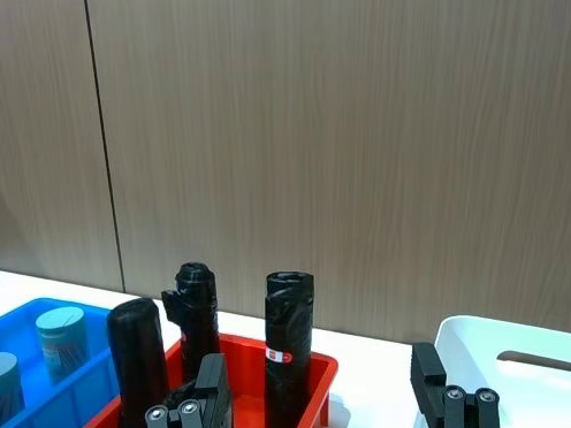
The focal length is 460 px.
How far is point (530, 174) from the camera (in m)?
0.501
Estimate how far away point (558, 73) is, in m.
0.458
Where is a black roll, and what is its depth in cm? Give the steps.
Location: (289, 300)
Opposite edges: (266, 353), (309, 354)
Size in the image = sqrt((309 - 266)^2 + (354 - 353)^2) = 43 px
Actual size: about 4.1 cm
Depth = focal length * actual size / size in the image = 460 * 4.1 / 43 = 43.9 cm
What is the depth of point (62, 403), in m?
0.419
